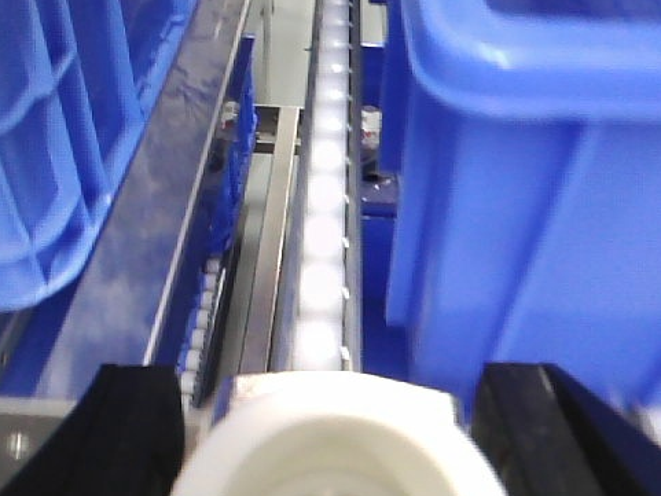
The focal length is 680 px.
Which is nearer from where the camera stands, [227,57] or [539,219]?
[539,219]

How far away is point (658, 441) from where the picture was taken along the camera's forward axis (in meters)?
0.272

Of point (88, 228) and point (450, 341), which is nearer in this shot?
point (450, 341)

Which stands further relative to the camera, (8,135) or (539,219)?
(8,135)

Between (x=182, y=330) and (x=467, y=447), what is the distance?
24.0cm

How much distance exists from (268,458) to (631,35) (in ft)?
0.439

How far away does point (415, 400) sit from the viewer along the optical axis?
9.5cm

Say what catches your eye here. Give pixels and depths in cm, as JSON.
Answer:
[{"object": "blue shelf box", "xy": [575, 127], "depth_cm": 18.1}]

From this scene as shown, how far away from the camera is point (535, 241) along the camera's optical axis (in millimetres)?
215

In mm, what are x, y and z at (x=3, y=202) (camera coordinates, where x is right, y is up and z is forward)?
(-129, 18, 269)

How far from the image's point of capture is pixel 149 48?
43.2 cm

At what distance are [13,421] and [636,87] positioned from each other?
23.1 centimetres

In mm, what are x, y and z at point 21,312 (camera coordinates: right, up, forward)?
(-149, -31, 329)

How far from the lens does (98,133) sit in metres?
0.344

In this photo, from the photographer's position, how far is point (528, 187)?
7.88 inches

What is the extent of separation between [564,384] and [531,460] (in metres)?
0.018

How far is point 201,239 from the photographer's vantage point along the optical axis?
1.159ft

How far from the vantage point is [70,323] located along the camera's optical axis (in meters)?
0.280
